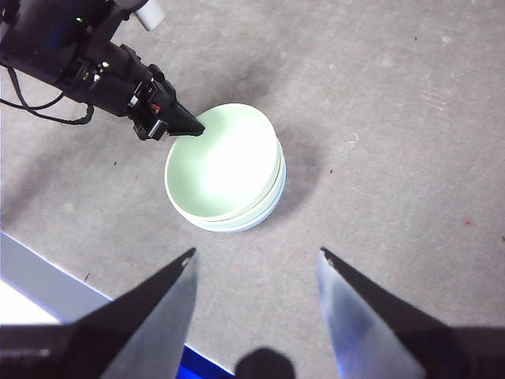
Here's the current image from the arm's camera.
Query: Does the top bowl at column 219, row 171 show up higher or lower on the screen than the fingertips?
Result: Higher.
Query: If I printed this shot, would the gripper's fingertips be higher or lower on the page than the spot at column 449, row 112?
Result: Lower.
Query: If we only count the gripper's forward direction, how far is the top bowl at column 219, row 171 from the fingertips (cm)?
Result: 29.3 cm.
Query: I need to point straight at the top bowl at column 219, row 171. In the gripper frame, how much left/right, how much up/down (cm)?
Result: 4.7 cm to the left, 6.5 cm down.
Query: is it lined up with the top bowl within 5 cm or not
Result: No.
